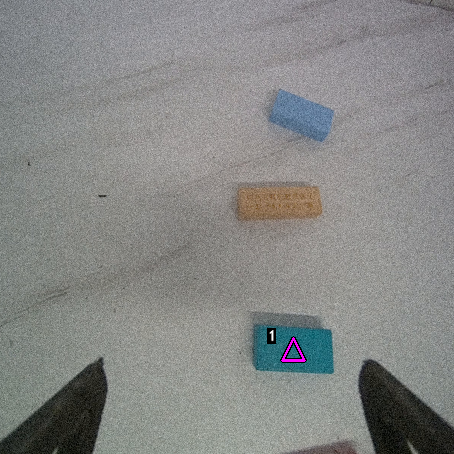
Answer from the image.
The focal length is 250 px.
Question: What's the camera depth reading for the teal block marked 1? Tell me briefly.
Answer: It's 7.6in away.

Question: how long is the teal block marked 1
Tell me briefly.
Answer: Maybe 2.4in.

